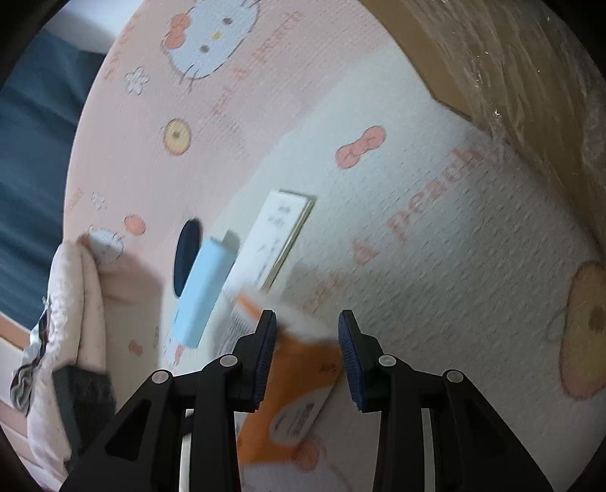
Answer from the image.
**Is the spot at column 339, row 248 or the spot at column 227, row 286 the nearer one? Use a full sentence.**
Comparing the spot at column 339, row 248 with the spot at column 227, row 286, the nearer to the camera is the spot at column 339, row 248.

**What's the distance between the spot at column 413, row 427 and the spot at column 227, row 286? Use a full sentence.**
Taking depth into account, the spot at column 413, row 427 and the spot at column 227, row 286 are 0.273 meters apart.

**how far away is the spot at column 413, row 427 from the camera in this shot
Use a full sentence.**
The range from the camera to the spot at column 413, row 427 is 0.049 meters.

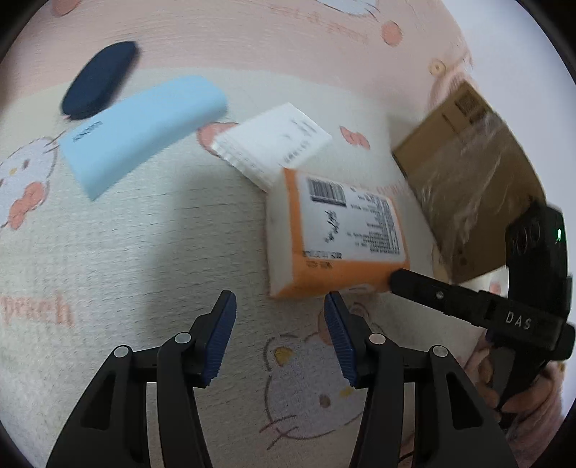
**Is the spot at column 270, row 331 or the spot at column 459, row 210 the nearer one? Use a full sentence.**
Comparing the spot at column 270, row 331 with the spot at column 459, row 210, the nearer to the camera is the spot at column 270, row 331.

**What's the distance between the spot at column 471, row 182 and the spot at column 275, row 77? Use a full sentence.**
Taking depth into account, the spot at column 471, row 182 and the spot at column 275, row 77 are 0.322 meters apart.

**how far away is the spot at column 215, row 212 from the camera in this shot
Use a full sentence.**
The range from the camera to the spot at column 215, row 212 is 0.156 meters.

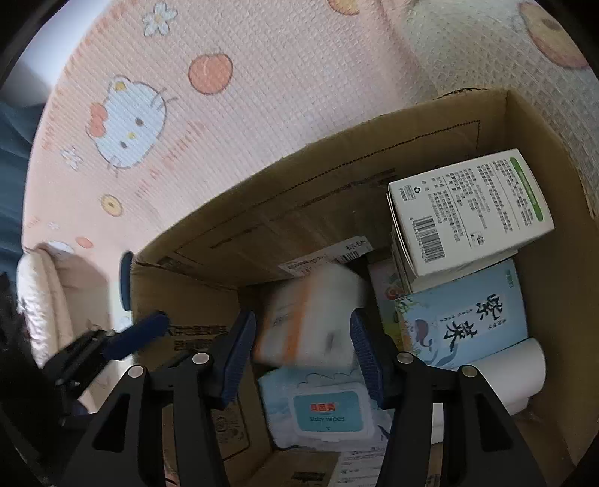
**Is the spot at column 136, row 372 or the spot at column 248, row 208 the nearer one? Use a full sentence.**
Comparing the spot at column 136, row 372 with the spot at column 248, row 208, the nearer to the camera is the spot at column 136, row 372.

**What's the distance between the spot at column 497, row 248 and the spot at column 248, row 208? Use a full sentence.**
Taking depth into account, the spot at column 497, row 248 and the spot at column 248, row 208 are 0.113 meters apart.

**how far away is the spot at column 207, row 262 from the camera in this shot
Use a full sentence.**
The range from the camera to the spot at column 207, row 262 is 0.168 meters.

